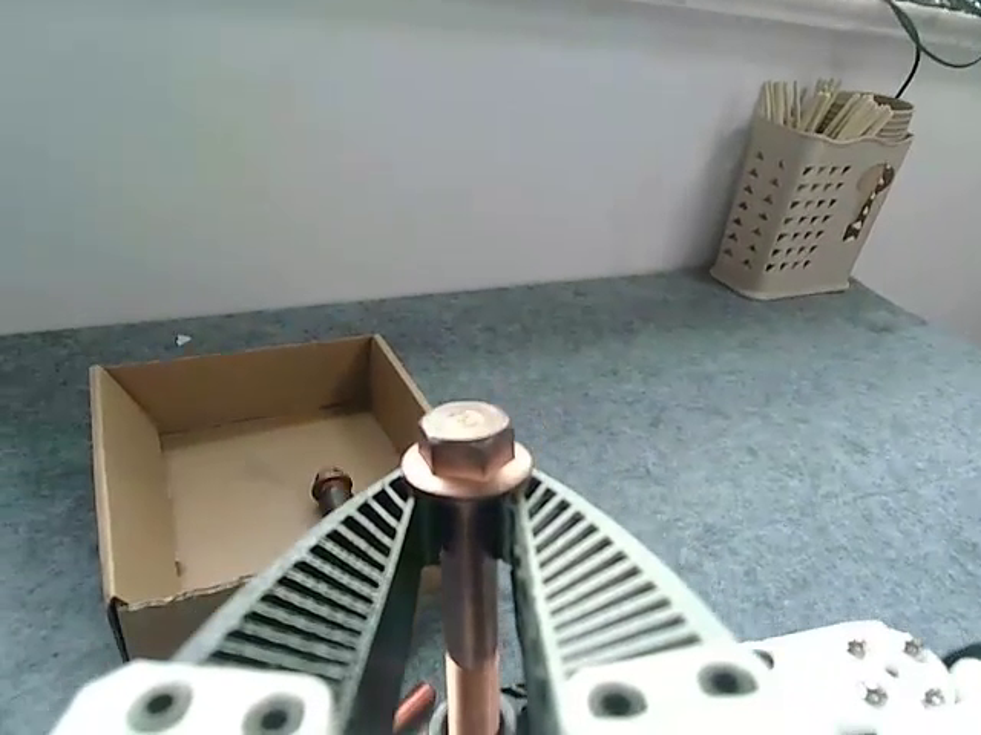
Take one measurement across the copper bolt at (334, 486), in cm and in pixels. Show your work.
Physical size ≈ 2.0 cm
Edge pixels: (313, 497), (350, 479)
Size in pixels = √((350 - 313)² + (497 - 479)²) = 41 px
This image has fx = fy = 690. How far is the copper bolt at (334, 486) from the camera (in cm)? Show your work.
Distance = focal length × physical size / size in pixels = 690 × 2.0 / 41 = 33.7 cm
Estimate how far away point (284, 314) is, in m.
0.513
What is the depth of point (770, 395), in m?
0.518
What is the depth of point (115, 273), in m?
0.454
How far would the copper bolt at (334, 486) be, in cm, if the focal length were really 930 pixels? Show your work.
Distance = focal length × physical size / size in pixels = 930 × 2.0 / 41 = 45.4 cm
